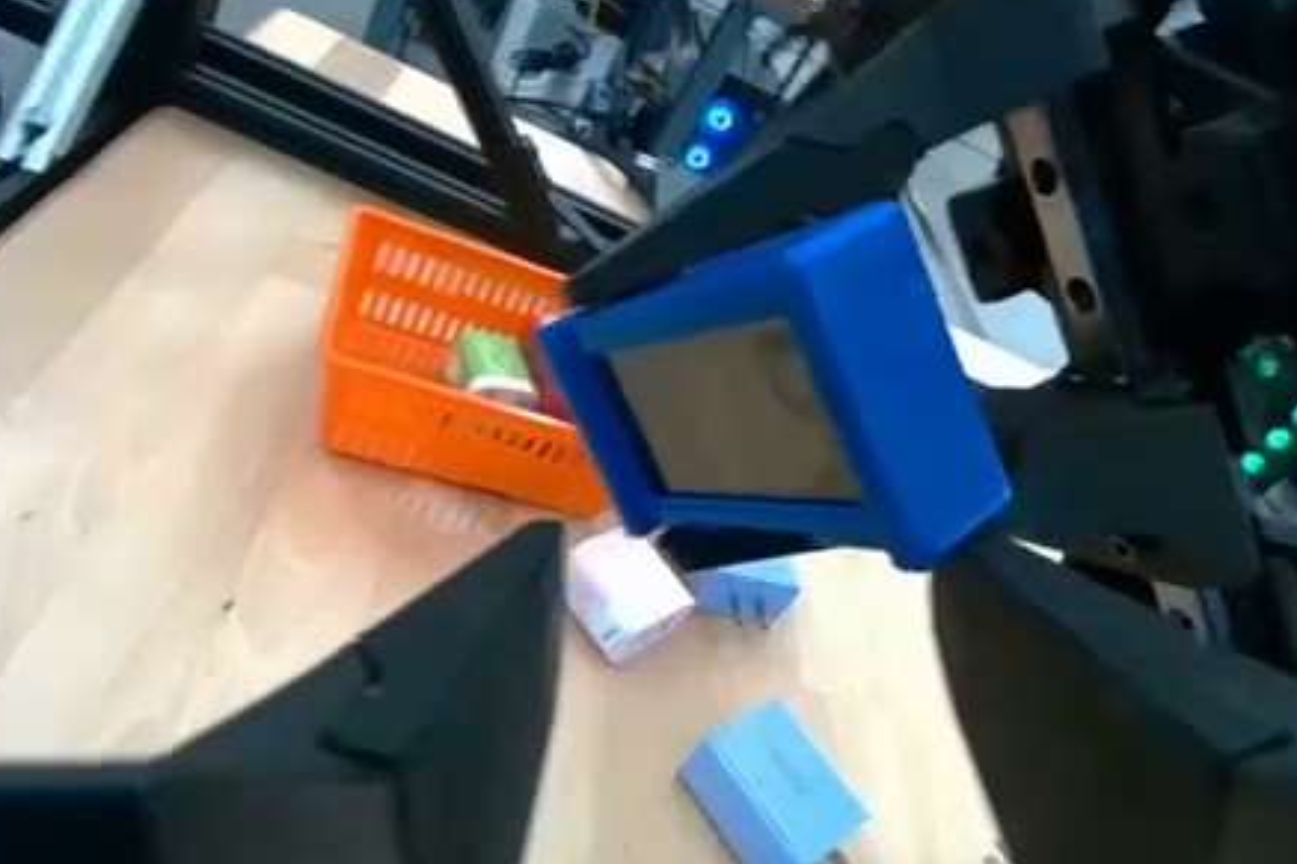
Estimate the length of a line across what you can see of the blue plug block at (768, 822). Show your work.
True size ≈ 4.7 cm
Edges: (731, 848), (837, 776)
Size in the image = √((837 - 731)² + (848 - 776)²) = 128 px
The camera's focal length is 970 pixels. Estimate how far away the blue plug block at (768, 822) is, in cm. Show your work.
Distance = focal length × true size / size in the image = 970 × 4.7 / 128 = 35.6 cm
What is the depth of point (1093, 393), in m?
0.155
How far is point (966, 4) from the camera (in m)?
0.130
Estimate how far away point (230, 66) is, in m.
0.562
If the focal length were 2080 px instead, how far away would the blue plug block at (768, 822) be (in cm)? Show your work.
Distance = focal length × true size / size in the image = 2080 × 4.7 / 128 = 76.4 cm
